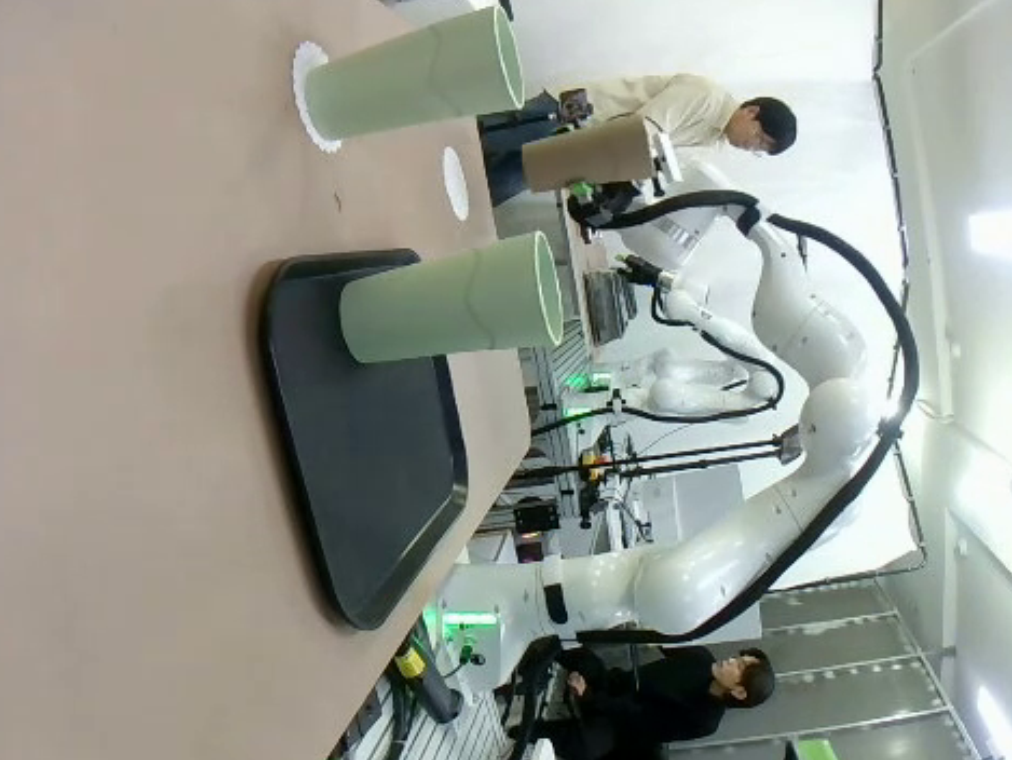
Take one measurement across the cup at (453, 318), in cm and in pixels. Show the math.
Real size ~ 6.9 cm
Edges: (439, 260), (462, 350)
Size in pixels = sqrt((462 - 439)**2 + (350 - 260)**2) = 93 px
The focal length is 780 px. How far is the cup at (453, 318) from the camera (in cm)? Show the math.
Distance from the camera = focal length * real size / size in pixels = 780 * 6.9 / 93 = 57.9 cm
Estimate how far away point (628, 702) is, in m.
3.115
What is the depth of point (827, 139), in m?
3.039
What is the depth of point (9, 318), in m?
0.249
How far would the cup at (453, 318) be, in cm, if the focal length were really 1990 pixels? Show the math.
Distance from the camera = focal length * real size / size in pixels = 1990 * 6.9 / 93 = 147.6 cm
